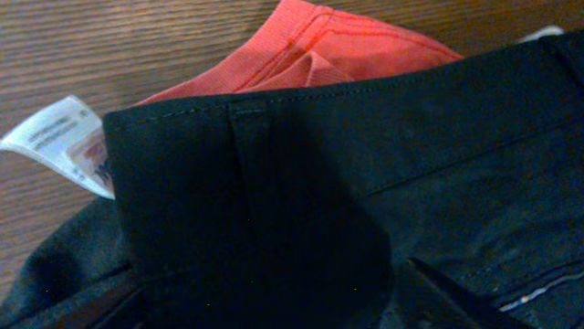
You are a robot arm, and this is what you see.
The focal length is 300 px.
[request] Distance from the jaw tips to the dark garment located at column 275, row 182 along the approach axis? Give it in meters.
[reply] 0.014
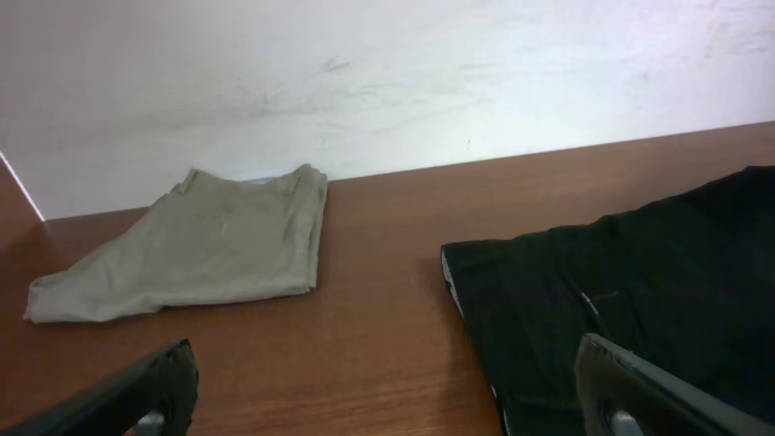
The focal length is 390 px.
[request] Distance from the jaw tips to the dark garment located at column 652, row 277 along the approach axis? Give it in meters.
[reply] 0.216
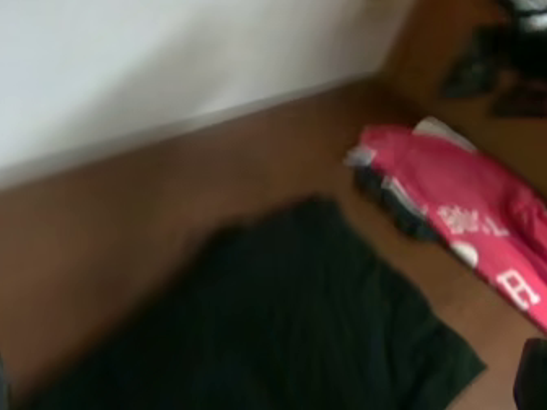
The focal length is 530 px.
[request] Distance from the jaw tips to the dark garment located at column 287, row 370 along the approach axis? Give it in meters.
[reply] 0.313
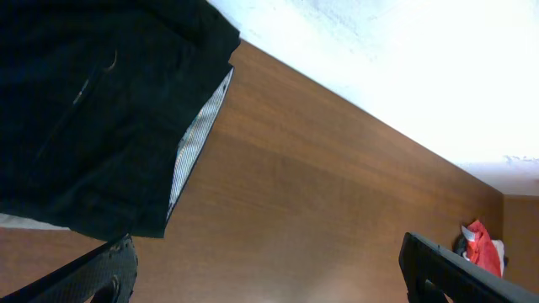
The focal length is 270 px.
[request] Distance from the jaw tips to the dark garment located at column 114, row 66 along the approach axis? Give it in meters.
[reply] 0.231
